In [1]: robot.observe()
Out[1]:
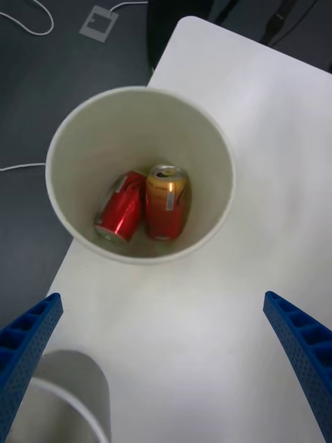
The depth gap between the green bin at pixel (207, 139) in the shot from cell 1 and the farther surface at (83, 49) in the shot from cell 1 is 127.0 centimetres.
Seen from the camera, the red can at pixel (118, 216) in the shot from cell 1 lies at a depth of 43.0 centimetres.
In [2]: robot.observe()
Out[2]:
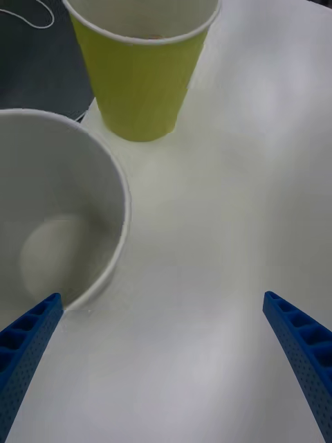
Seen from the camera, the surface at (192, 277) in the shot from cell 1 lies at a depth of 51.9 centimetres.
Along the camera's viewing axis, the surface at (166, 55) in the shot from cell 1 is 65.7 centimetres out.
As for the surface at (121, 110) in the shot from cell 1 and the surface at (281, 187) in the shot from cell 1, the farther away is the surface at (281, 187) in the shot from cell 1.
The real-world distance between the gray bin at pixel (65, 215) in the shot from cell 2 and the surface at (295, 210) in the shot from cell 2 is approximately 42.9 centimetres.
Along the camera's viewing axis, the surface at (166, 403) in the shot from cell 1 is 45.6 centimetres out.
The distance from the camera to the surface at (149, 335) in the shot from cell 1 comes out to 48.2 centimetres.
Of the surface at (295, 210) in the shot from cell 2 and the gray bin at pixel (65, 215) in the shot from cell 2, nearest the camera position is the gray bin at pixel (65, 215) in the shot from cell 2.
